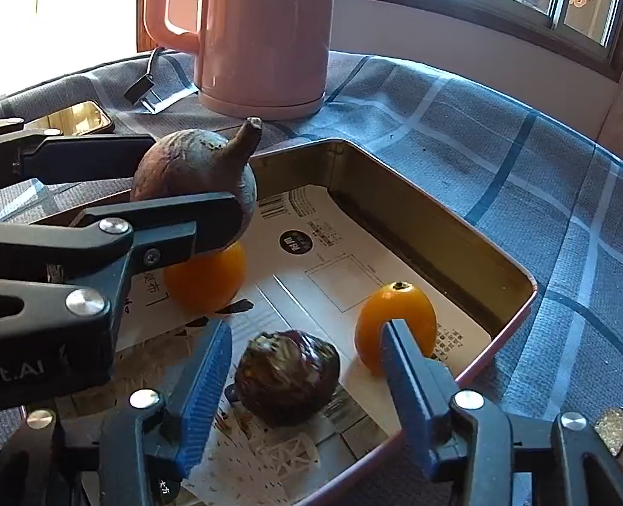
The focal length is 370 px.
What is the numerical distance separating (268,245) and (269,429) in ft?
0.343

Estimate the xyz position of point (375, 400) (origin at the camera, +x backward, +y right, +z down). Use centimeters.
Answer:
(-14.7, 2.7, 6.3)

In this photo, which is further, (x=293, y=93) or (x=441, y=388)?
(x=293, y=93)

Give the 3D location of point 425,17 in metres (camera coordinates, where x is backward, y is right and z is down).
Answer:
(-1.008, 0.387, -0.776)

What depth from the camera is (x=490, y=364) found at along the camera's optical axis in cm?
17.0

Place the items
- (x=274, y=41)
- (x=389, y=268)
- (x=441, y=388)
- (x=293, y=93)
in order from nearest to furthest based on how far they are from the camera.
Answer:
(x=441, y=388) → (x=389, y=268) → (x=274, y=41) → (x=293, y=93)

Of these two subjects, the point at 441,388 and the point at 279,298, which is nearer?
the point at 441,388

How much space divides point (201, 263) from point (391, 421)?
0.104 metres

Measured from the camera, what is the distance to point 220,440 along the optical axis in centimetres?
12.8

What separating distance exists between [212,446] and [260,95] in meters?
0.299

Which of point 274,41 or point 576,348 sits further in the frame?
point 274,41

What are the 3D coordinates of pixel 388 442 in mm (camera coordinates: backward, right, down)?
(-93, 22, 53)

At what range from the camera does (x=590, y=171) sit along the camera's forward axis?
0.916ft

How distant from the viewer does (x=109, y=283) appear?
0.069 m

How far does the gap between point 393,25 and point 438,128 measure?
916mm

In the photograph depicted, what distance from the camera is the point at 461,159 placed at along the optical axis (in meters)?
0.312

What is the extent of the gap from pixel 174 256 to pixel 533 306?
209 millimetres

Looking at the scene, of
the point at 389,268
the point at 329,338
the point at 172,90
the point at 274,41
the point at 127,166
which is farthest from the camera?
the point at 172,90

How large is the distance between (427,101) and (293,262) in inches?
9.95

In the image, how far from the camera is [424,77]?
0.361 meters

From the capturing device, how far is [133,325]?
0.157 m

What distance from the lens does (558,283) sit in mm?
218

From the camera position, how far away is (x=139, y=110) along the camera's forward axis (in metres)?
0.327
